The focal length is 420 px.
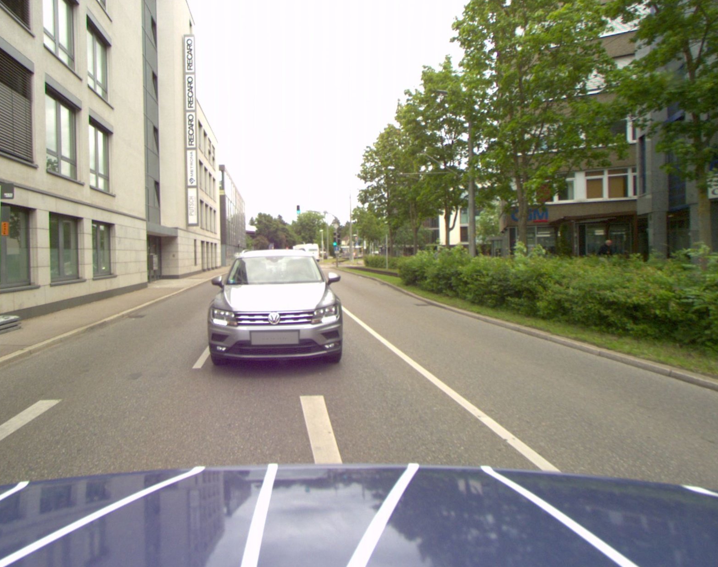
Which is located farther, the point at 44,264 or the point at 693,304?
the point at 44,264

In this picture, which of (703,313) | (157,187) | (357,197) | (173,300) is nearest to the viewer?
(703,313)

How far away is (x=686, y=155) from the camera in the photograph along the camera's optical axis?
1223cm

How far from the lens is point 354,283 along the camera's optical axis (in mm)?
23214

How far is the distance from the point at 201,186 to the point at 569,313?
30690 millimetres

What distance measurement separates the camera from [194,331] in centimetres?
897

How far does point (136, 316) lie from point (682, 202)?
2277cm

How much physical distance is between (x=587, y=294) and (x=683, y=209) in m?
15.5

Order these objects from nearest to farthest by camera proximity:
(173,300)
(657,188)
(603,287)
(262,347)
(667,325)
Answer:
1. (262,347)
2. (667,325)
3. (603,287)
4. (173,300)
5. (657,188)

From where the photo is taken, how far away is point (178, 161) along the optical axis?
2466 cm

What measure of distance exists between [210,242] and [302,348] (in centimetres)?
3581

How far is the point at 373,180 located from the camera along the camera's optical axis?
43.9m

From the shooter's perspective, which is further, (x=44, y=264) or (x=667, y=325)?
(x=44, y=264)

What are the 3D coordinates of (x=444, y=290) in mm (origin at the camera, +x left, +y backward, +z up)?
(-2602, -14586, -208)

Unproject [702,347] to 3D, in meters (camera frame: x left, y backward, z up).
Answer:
(-4.43, -6.72, -0.82)

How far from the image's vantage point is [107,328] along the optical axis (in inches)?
358

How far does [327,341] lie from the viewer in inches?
205

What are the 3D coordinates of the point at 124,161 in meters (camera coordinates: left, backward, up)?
(9.61, -15.19, 4.96)

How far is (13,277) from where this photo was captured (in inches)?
337

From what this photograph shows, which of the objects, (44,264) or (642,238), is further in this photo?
(642,238)

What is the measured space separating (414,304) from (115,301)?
34.3ft

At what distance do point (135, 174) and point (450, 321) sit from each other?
14291mm

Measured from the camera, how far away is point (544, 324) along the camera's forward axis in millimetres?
9624
